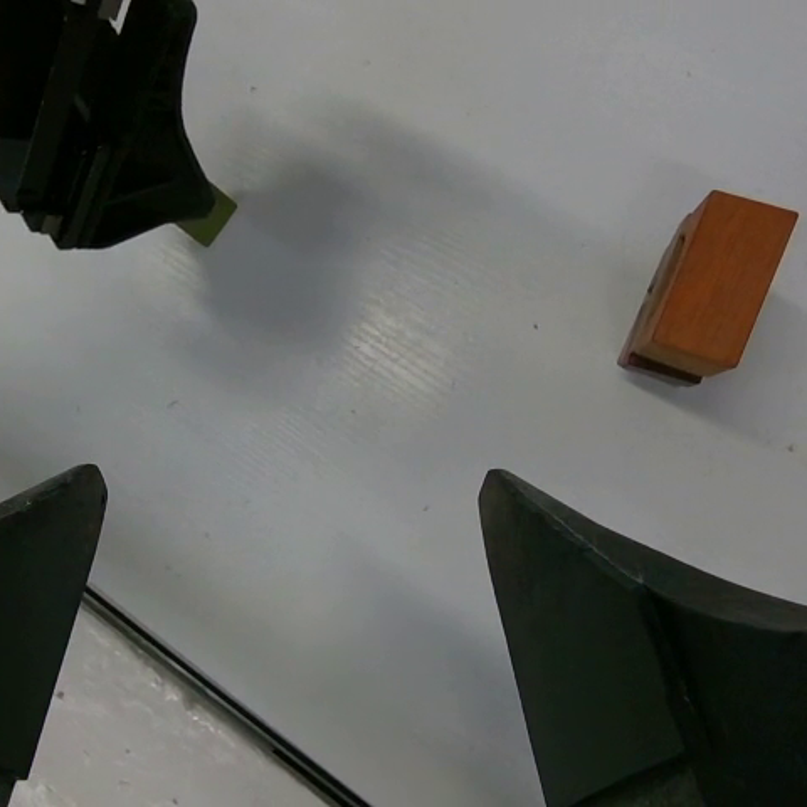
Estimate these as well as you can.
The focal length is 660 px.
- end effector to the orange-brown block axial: 9.4 centimetres
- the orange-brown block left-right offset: right by 14.3 centimetres
